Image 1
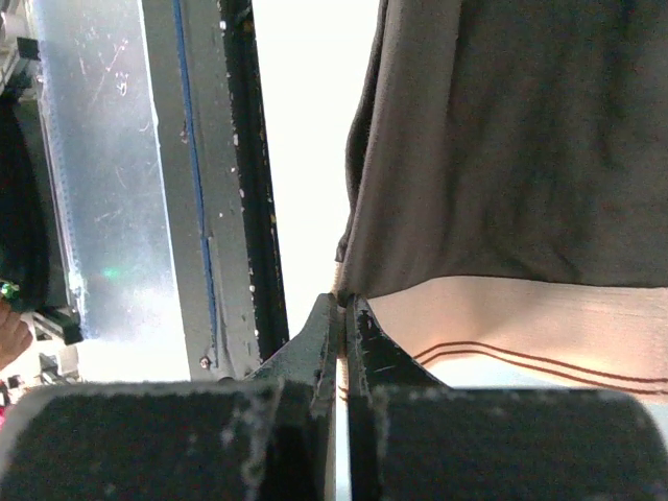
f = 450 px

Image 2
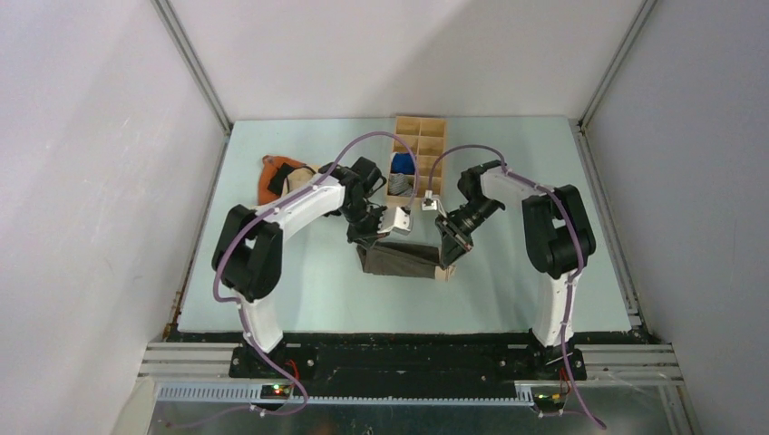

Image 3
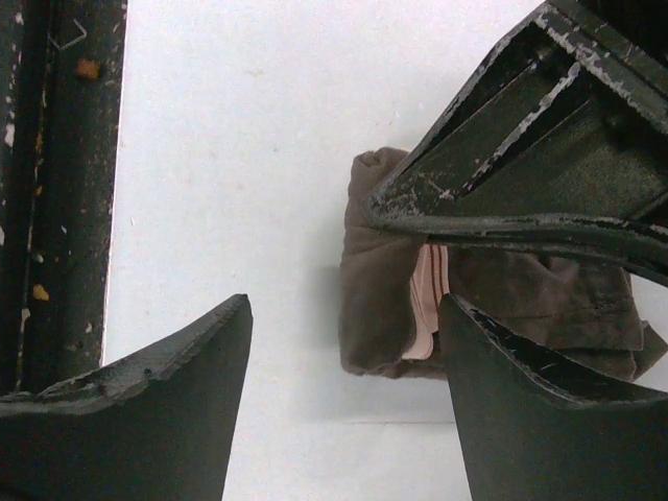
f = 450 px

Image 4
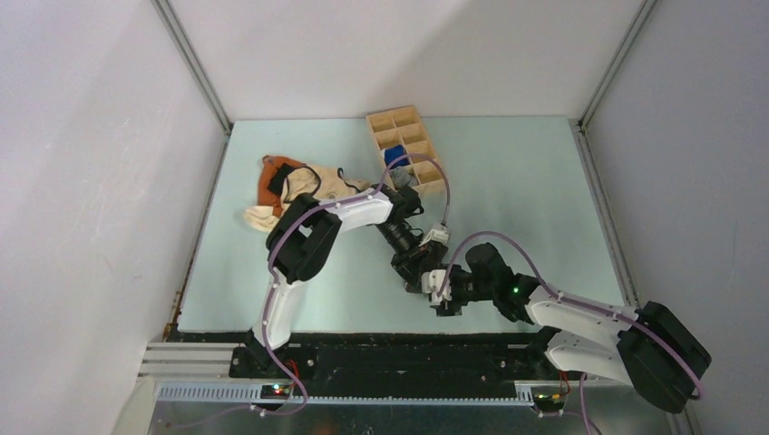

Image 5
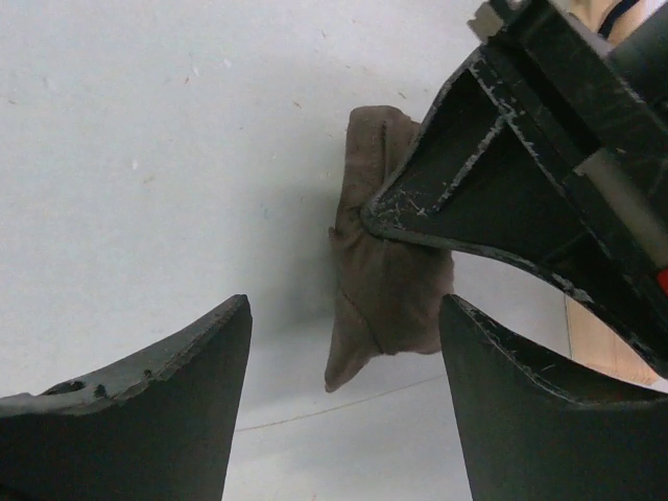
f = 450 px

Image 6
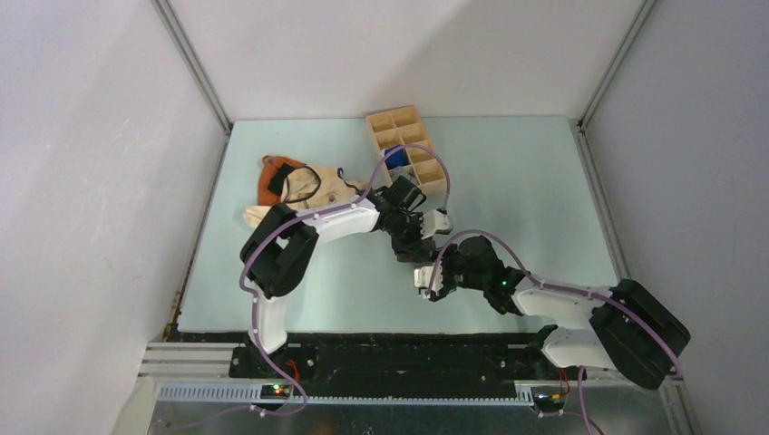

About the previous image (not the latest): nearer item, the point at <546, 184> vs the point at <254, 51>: the point at <546, 184>
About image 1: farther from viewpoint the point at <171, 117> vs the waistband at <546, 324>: the point at <171, 117>
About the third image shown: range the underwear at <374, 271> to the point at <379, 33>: 12 centimetres
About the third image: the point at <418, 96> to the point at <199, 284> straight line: 13 centimetres
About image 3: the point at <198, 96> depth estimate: 18 centimetres
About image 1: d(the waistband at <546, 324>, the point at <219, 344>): 26 centimetres
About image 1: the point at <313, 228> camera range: 26 centimetres
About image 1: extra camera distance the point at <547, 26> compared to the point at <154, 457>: 12 centimetres
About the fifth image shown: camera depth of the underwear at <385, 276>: 17 centimetres
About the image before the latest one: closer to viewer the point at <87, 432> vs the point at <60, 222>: the point at <87, 432>
